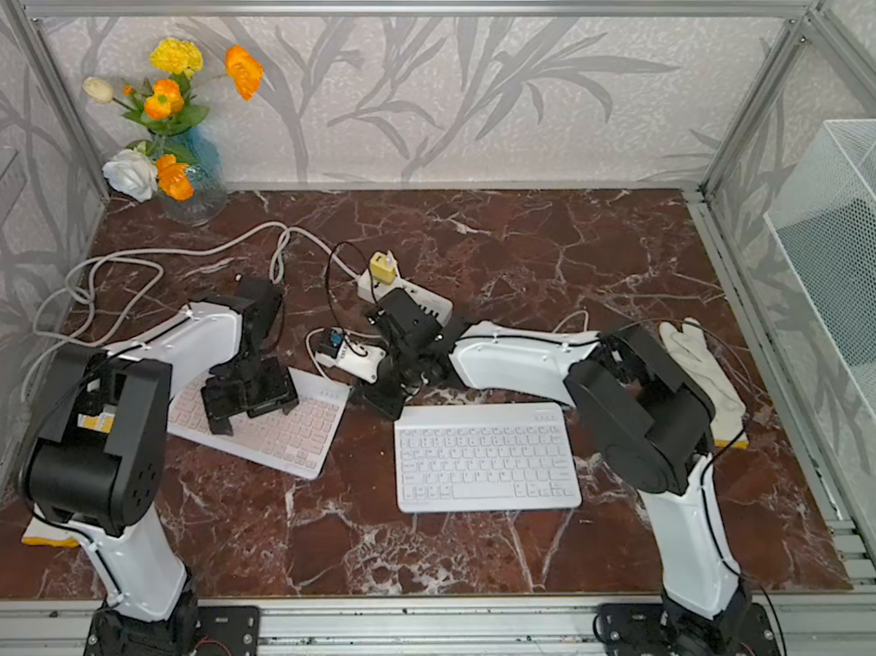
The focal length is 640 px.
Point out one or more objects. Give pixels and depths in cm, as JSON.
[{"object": "flower bouquet in vase", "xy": [175, 163], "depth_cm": 90.4}, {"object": "aluminium front rail", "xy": [832, 641], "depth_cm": 76.5}, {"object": "power strip white cord", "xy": [263, 225], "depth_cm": 116.3}]
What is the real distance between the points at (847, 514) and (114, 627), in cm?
95.1
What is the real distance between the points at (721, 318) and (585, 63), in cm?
47.9
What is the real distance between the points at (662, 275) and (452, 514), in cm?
56.1
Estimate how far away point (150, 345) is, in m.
0.562
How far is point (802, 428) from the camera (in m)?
0.962
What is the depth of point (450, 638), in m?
0.766
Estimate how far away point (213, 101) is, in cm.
111.7
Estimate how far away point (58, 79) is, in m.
1.052
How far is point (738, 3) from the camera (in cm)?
95.5
